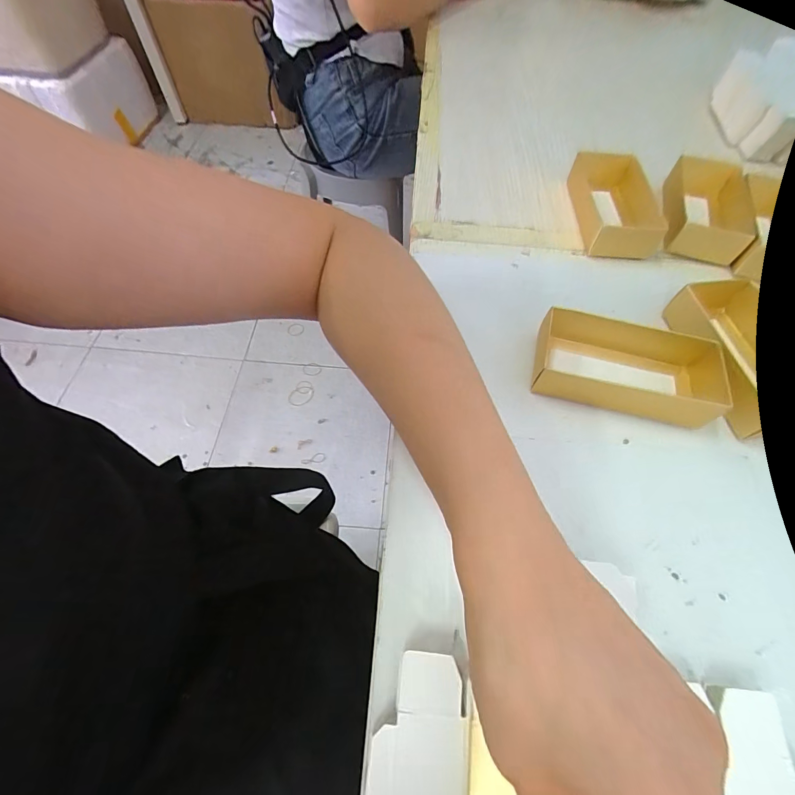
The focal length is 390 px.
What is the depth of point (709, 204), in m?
0.35
